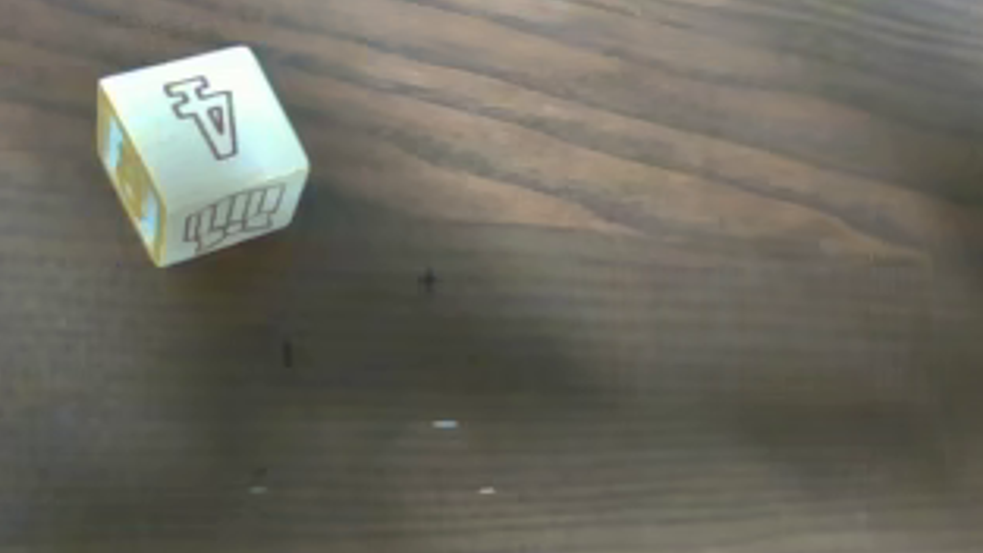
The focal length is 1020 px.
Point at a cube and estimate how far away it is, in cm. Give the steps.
Pixel: (196, 136)
Opposite edges: (171, 63), (231, 242)
Span in the image = √((231 - 171)² + (242 - 63)²) = 189 px
Real span ≈ 3.6 cm
Depth = focal length · real span / span in the image = 1020 · 3.6 / 189 = 19.4 cm
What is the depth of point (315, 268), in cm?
22.9
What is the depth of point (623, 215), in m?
0.268
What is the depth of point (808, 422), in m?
0.275
